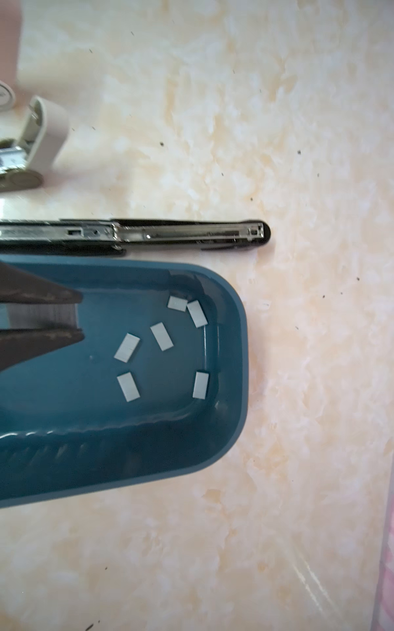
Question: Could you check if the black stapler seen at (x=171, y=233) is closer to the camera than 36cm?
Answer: Yes.

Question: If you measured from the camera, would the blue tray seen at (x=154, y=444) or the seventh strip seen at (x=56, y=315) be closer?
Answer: The seventh strip.

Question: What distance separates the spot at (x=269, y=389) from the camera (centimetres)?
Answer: 26.1cm.

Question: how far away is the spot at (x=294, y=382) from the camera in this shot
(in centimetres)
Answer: 26.9cm.

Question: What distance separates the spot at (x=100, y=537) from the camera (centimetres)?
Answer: 22.1cm.

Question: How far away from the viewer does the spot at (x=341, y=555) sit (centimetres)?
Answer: 29.0cm.

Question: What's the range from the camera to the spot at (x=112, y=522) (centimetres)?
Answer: 22.4cm.

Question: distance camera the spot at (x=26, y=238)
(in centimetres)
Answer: 17.7cm.

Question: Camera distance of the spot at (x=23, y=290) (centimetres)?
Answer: 6.3cm.

